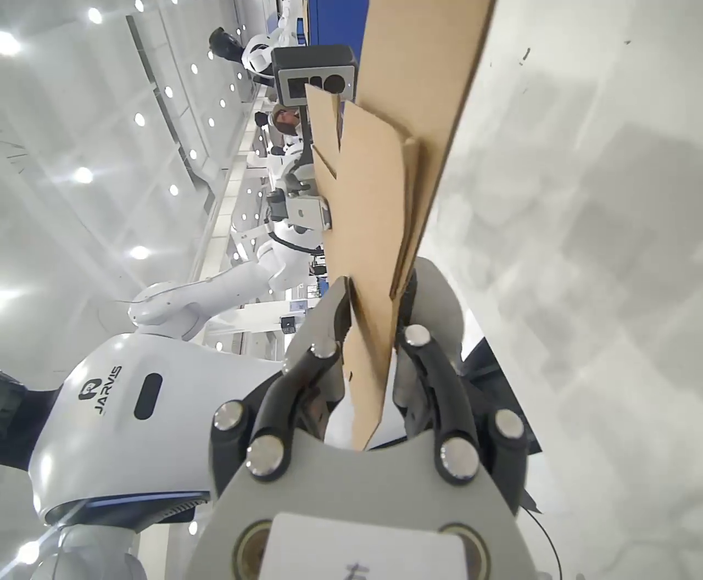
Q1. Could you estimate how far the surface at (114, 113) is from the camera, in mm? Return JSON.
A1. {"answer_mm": 3621}

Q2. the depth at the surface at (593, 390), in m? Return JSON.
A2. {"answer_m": 0.155}

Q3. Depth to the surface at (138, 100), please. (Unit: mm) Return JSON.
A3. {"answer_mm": 3989}

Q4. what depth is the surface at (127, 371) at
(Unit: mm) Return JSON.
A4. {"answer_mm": 376}

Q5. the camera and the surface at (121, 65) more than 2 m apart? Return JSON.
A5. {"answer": true}

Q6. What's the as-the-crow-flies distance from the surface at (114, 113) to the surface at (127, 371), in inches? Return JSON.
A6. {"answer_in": 212.6}

